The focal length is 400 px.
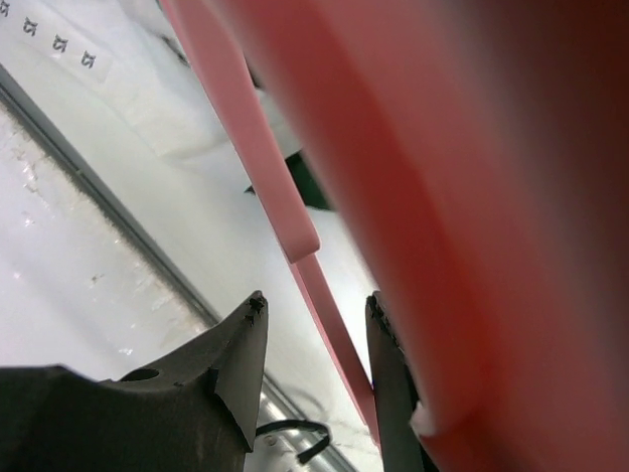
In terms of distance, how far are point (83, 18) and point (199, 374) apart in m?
0.297

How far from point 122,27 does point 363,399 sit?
0.285 meters

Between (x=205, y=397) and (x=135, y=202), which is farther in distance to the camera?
(x=135, y=202)

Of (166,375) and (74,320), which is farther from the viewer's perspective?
(74,320)

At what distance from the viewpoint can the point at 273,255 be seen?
30.6 cm

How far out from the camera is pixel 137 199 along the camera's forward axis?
309mm

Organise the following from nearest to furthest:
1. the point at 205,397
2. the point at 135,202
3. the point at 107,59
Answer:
the point at 205,397 → the point at 107,59 → the point at 135,202

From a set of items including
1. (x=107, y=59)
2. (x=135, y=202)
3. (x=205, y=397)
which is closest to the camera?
(x=205, y=397)

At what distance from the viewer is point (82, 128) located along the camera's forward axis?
302 millimetres

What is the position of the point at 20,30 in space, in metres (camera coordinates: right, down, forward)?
(-0.202, -0.141, 0.273)

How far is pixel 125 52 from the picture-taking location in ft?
0.910

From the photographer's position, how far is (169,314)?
0.321 metres

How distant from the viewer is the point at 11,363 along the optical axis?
1.141ft

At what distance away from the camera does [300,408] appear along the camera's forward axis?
0.333m

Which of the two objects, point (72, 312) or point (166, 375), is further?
point (72, 312)

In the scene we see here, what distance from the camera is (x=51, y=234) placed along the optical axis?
1.037ft

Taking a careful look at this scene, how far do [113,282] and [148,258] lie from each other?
3.6 cm

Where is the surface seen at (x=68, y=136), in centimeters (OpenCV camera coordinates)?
(-18.9, -7.7, 30.4)

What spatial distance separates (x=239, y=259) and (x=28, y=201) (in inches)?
6.78

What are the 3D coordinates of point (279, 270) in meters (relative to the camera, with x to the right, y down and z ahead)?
(-0.027, 0.026, 0.308)

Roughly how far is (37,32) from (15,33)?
1.6 centimetres

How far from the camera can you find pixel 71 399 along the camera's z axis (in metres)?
0.036

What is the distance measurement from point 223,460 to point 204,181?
0.814 ft
